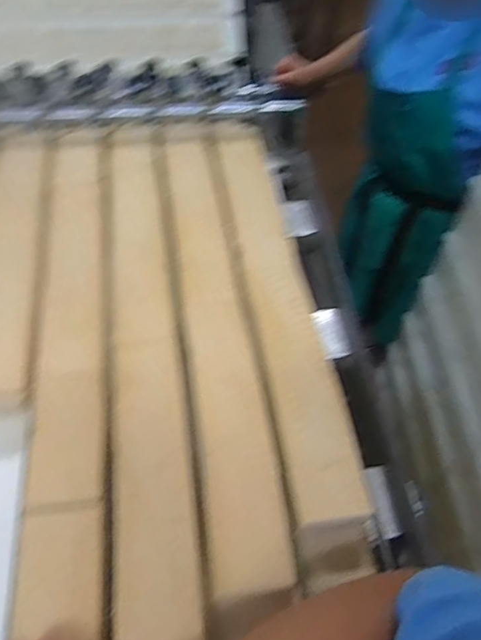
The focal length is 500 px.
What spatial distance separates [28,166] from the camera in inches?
30.88

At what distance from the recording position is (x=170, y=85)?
3.281 feet

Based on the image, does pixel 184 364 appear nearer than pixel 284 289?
Yes

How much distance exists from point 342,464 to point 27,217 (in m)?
0.55

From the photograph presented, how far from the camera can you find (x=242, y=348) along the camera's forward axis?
23.49 inches

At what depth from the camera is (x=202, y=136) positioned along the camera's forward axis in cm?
84.5

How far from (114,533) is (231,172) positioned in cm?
55.3

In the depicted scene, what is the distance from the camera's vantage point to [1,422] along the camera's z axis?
556 millimetres

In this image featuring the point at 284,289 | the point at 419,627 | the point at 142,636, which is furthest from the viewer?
the point at 284,289

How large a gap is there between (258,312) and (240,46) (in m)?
0.86

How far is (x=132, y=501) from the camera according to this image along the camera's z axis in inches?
19.55

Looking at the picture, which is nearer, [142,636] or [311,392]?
[142,636]

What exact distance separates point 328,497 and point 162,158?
592mm

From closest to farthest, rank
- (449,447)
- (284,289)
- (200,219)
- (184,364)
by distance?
(184,364) → (284,289) → (200,219) → (449,447)

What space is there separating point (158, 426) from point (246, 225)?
1.084 feet

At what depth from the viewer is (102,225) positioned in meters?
0.71

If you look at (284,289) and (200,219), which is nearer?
(284,289)

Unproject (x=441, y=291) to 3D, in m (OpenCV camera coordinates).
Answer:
(0.426, -0.060, 1.047)

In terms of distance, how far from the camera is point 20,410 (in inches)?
22.17

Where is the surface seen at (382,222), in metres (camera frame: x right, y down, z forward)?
(0.330, -0.227, 1.156)

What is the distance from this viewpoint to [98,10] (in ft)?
4.07

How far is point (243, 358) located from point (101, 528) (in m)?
0.24

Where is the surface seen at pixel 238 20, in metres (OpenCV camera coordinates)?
(-0.004, -0.709, 1.189)
